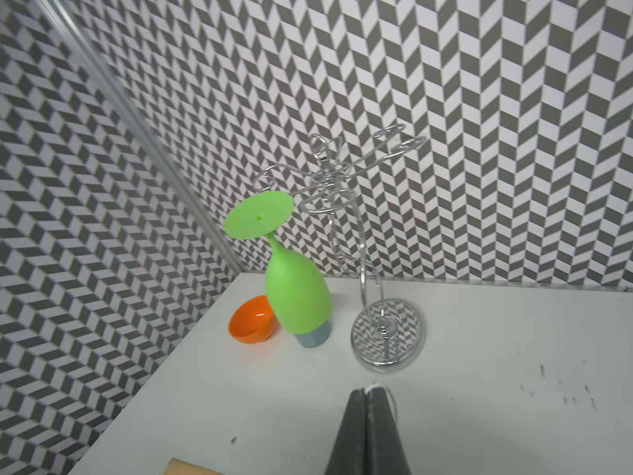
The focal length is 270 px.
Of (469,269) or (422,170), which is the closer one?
(422,170)

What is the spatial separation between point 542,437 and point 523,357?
0.344 ft

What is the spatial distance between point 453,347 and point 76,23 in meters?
0.950

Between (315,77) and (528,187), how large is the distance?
374 mm

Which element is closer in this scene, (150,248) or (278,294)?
(278,294)

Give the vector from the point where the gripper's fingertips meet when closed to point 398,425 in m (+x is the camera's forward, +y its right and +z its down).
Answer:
(0.283, 0.107, 0.205)

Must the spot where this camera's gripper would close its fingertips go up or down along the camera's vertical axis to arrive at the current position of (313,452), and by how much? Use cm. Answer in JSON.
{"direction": "down", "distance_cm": 24.6}

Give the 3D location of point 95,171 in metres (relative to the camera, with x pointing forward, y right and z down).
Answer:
(0.639, -0.481, -0.133)

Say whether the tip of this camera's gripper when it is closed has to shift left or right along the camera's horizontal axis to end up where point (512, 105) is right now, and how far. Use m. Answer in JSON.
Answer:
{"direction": "right", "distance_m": 0.243}

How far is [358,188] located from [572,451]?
1.546 feet

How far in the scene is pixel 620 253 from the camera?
360mm

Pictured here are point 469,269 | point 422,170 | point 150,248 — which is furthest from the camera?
point 150,248

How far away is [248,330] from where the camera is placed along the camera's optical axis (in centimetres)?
62.9

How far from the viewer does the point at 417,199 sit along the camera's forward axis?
478 millimetres

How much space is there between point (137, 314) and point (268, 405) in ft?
1.391

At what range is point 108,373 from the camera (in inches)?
24.95

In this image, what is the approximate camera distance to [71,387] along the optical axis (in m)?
0.586

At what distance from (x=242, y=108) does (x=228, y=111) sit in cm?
4.0

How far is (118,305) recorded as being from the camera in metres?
0.663

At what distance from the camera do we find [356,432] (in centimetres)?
6.8

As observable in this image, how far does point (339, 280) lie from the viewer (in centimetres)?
67.4

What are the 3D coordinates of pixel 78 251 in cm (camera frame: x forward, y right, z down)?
(61.0, -49.4, 2.9)

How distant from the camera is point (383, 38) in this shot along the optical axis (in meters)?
0.364

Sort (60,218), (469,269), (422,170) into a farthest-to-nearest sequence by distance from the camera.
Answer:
(60,218) → (469,269) → (422,170)

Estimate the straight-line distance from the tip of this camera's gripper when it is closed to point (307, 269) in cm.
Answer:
27.8

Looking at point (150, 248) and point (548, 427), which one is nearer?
point (548, 427)

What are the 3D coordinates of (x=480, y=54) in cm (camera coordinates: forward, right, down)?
(31.7, 20.5, -21.3)
